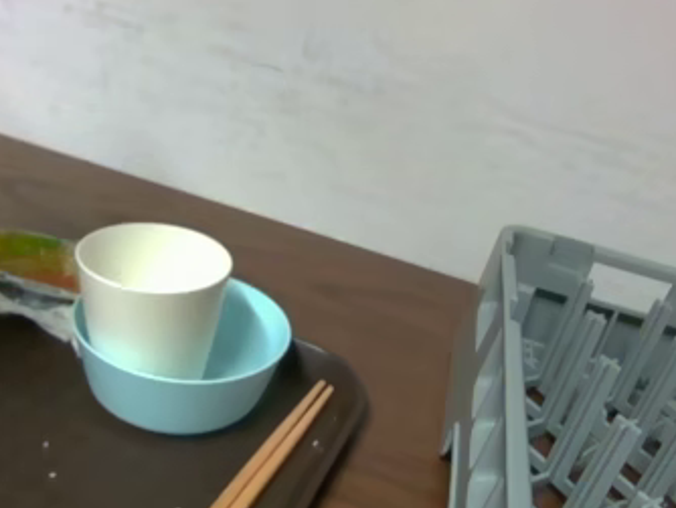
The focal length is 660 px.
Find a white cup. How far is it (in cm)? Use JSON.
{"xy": [152, 266], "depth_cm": 34.8}
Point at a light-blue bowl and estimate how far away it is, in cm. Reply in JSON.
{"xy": [166, 405], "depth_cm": 32.9}
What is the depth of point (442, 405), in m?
0.435
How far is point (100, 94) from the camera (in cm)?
64.3
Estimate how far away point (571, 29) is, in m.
0.514
